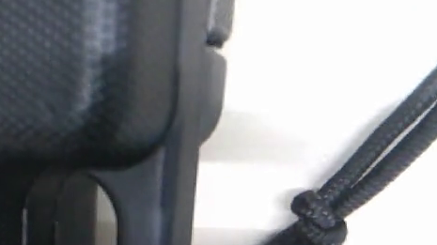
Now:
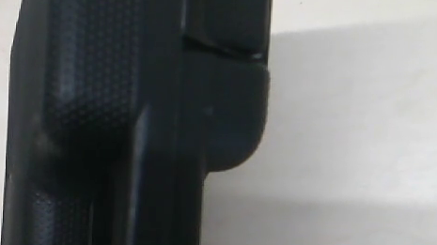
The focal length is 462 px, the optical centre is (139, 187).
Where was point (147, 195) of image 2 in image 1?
moved
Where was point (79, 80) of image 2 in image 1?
moved
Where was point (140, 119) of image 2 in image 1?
moved
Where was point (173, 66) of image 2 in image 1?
moved
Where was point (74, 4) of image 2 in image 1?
moved
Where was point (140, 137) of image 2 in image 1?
moved
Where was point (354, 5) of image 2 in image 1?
out of view
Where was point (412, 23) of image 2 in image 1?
out of view
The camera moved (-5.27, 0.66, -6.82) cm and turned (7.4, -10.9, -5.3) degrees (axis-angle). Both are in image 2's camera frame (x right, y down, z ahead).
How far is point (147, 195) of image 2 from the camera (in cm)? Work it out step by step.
Same point in image 1: it moved, so can't triangulate
Depth ~ 10.0 cm
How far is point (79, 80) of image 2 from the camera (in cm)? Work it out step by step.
Same point in image 1: it moved, so can't triangulate
Depth ~ 9.7 cm
